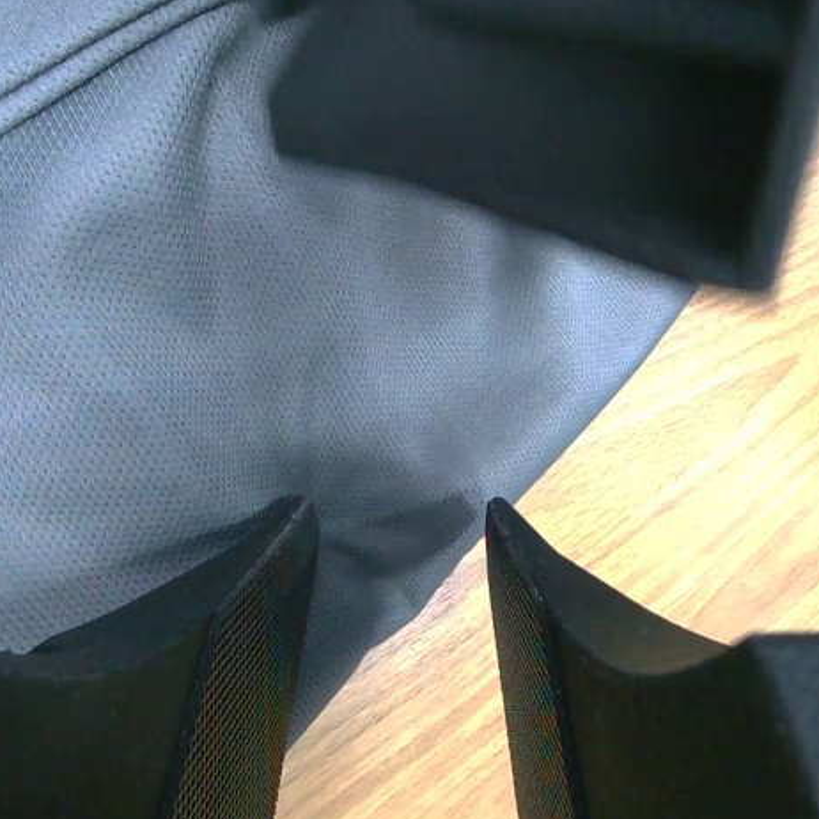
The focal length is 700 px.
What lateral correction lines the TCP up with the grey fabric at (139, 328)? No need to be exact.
For the grey fabric at (139, 328): 2 inches to the left.

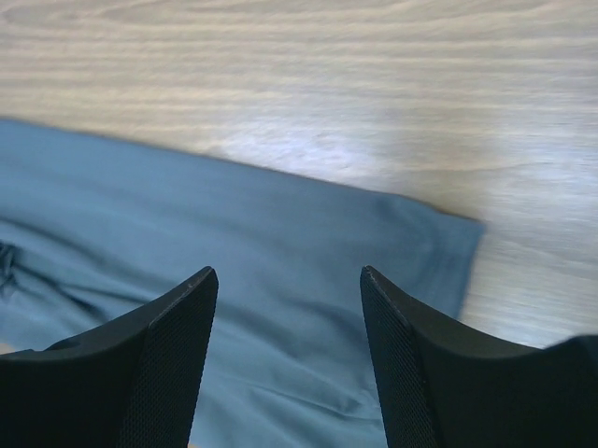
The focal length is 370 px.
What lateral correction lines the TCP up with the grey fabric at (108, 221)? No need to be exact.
For the grey fabric at (108, 221): 6 inches to the left.

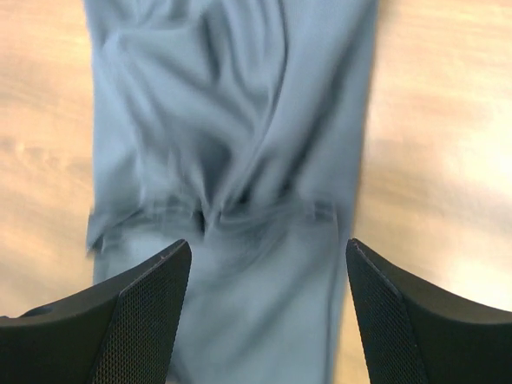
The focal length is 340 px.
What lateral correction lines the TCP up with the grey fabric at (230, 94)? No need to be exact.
For the grey fabric at (230, 94): 1 inch to the left.

